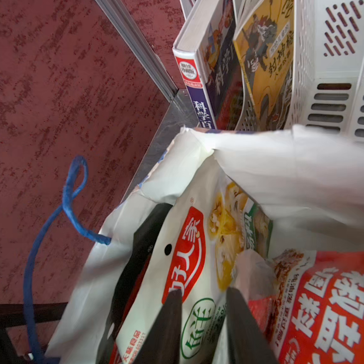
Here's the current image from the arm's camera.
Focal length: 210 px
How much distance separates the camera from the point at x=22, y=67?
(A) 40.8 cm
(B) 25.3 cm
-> (A) 40.8 cm
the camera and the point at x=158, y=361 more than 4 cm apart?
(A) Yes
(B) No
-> (A) Yes
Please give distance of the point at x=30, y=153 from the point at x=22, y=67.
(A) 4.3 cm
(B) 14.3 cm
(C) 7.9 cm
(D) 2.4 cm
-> (B) 14.3 cm
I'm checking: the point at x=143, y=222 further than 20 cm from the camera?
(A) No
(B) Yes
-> (A) No
